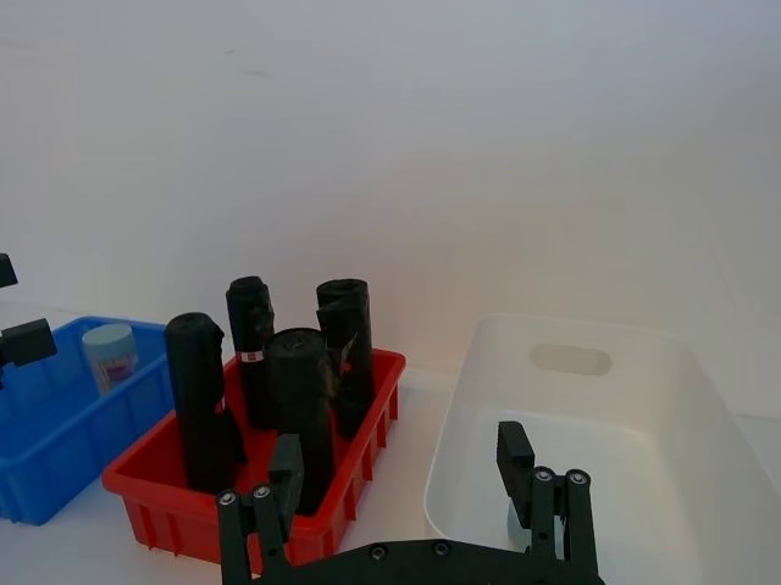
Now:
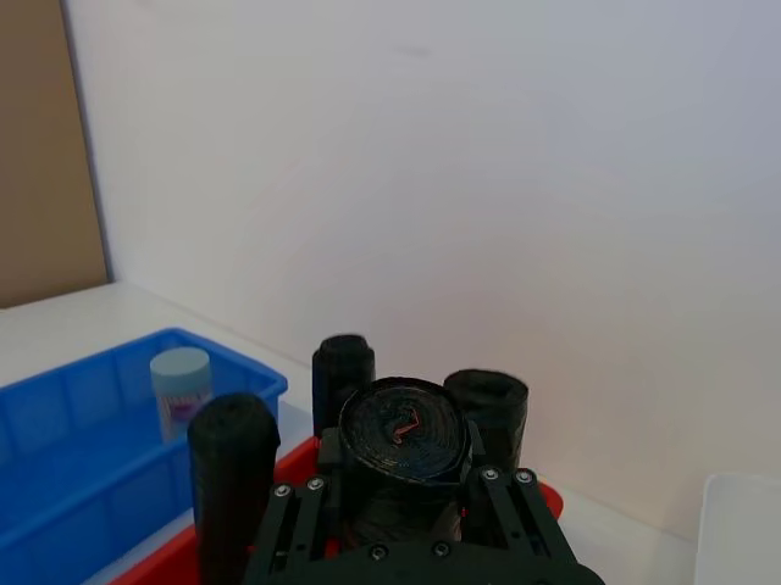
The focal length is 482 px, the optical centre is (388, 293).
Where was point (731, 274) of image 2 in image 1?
[475, 203]
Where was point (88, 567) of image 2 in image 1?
[82, 480]
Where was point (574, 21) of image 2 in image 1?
[360, 55]
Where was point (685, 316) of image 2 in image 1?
[458, 233]
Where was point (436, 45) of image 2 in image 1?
[271, 70]
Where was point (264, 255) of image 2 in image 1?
[150, 246]
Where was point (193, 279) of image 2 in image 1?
[79, 281]
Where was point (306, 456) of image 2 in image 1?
[235, 367]
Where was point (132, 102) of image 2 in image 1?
out of view
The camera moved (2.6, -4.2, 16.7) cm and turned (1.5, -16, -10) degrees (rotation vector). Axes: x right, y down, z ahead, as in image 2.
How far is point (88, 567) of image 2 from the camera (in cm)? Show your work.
Match in image 1: (82, 480)
Lens distortion: small
Without the rotation = (82, 480) rotated by (-1.5, 16, 10) degrees = (220, 431)
Shift in y = 431 - 567 = -136 px
Pixels from centre = 431 - 293 = 138 px
Depth = (focal length * move down - pixels from centre * move ahead) / shift = (482 * (-4.2) - 138 * 16.7) / (-136) = (-2024.4 - 2304.6) / (-136) = -4329 / (-136) = 31.8 cm
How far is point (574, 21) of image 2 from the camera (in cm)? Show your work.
Match in image 1: (360, 55)
Lens distortion: small
Without the rotation = (360, 55) rotated by (-1.5, 16, 10) degrees = (538, 73)
Shift in y = 73 - 21 = 52 px
Pixels from centre = 73 - 293 = -220 px
Depth = (focal length * move down - pixels from centre * move ahead) / shift = (482 * (-4.2) - (-220) * 16.7) / 52 = (-2024.4 - (-3674)) / 52 = 1649.6 / 52 = 31.7 cm
